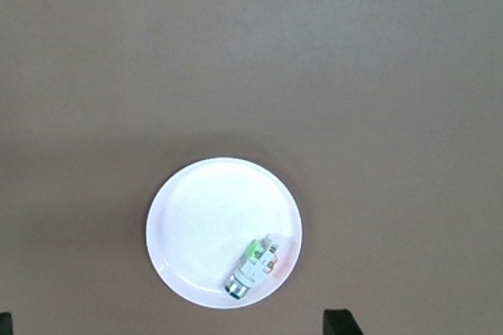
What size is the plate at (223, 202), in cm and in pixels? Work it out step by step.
Actual size ≈ 18.3 cm
Opposite edges: (147, 233), (301, 233)
Size in pixels = 301 − 147 = 154 px
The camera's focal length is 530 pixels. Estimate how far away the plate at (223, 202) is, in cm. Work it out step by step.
Distance from the camera = focal length × actual size / size in pixels = 530 × 18.3 / 154 = 63.0 cm
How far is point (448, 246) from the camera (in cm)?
63.0
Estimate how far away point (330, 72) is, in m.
0.61
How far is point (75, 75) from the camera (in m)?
0.62
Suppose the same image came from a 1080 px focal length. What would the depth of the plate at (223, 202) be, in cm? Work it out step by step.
Distance from the camera = focal length × actual size / size in pixels = 1080 × 18.3 / 154 = 128.3 cm
